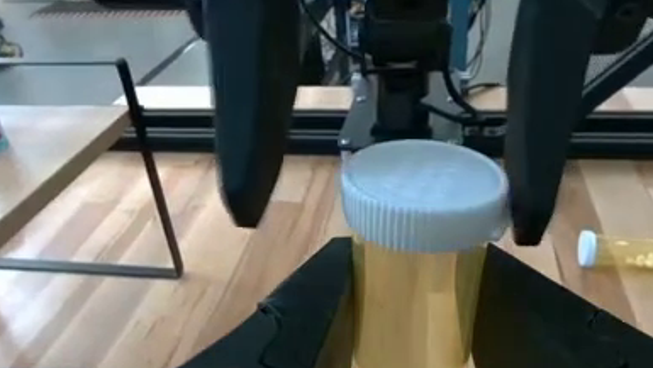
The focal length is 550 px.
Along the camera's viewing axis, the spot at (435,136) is 550mm out.
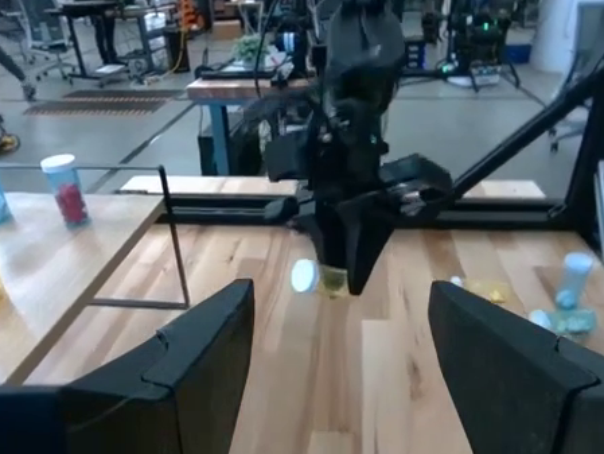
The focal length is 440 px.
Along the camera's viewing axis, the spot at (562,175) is 2706mm out.
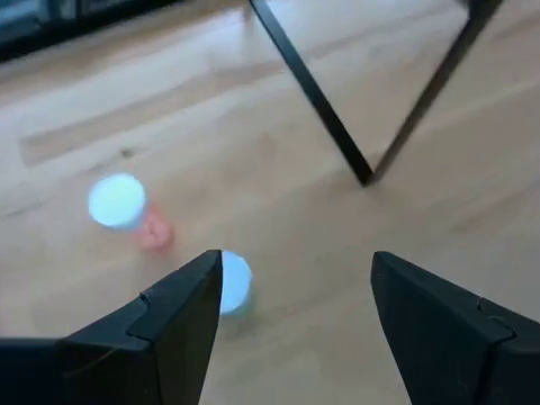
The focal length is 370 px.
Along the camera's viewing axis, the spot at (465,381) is 66mm out.
